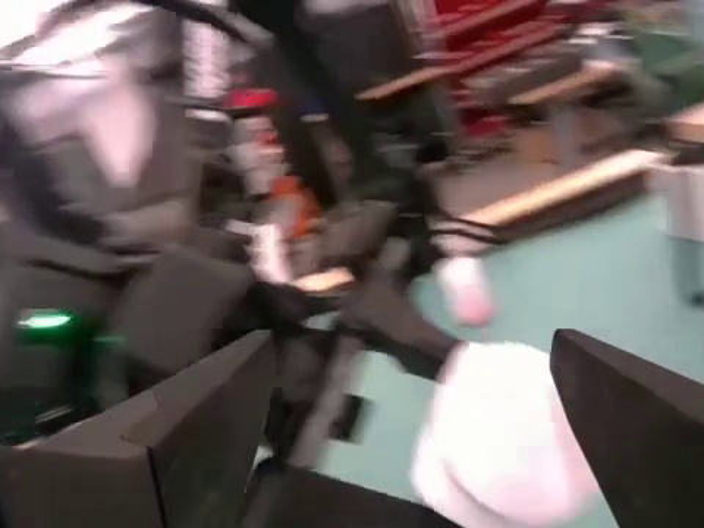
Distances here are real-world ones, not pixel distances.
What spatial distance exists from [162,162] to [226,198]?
0.137 ft

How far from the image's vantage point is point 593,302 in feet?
1.328

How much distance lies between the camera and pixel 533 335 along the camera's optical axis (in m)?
0.396

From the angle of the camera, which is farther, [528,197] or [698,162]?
[528,197]

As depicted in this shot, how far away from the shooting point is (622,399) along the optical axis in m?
0.079

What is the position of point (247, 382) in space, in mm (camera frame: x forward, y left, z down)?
(88, 19, 22)

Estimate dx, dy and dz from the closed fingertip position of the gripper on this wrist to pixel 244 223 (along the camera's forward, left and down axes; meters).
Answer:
(0.158, 0.073, -0.041)

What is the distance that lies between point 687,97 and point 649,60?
5.3 centimetres

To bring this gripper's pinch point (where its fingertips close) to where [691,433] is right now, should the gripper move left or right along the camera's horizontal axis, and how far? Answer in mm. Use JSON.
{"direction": "right", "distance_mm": 34}

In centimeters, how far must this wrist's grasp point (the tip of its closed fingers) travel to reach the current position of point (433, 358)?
7.8

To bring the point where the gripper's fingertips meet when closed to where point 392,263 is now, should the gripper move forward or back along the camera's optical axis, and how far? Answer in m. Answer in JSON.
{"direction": "forward", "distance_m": 0.104}

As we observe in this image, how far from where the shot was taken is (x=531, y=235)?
0.562 m

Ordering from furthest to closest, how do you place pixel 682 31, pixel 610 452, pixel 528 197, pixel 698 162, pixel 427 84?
pixel 427 84 → pixel 528 197 → pixel 698 162 → pixel 682 31 → pixel 610 452

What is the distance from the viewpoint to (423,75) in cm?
392.9

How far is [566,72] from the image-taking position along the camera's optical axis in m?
2.135

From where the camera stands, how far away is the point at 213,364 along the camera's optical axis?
8.5 cm

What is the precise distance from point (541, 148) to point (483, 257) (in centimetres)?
326.1

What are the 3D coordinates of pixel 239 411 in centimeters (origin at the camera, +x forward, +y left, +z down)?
(8.5, 2.0, 2.6)

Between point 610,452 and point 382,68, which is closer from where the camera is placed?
point 610,452

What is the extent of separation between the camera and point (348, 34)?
4015mm

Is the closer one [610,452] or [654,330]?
[610,452]

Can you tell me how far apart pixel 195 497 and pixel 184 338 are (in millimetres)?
93

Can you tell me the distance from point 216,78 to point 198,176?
7.9cm

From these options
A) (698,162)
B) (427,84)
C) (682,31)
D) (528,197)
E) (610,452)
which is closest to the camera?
(610,452)

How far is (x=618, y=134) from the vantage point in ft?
10.823

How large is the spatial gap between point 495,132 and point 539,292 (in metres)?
3.836

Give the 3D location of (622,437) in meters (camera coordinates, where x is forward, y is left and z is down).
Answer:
(0.079, -0.047, 0.030)
